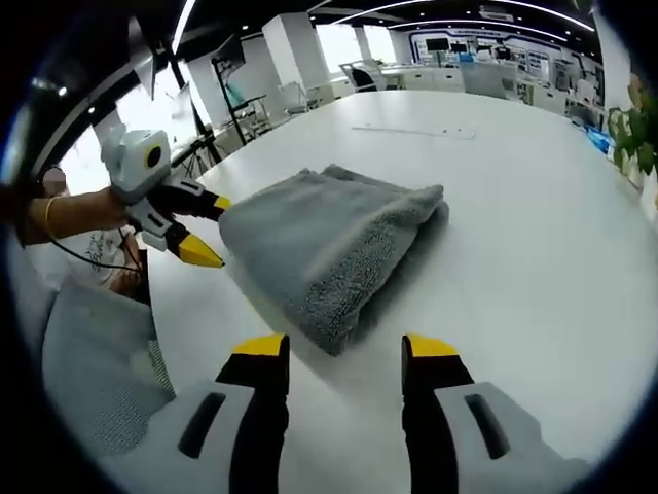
distance from camera to the point at (395, 76) (centimeters): 223.5
spatial distance the point at (236, 215) to the point at (247, 225) (centimeters): 2.2
measured depth of the point at (236, 215) (centimeters): 20.8
greater camera distance (the point at (247, 225), the point at (174, 127)): point at (174, 127)
range the point at (417, 161) to the point at (395, 76) (centimeters): 290.4
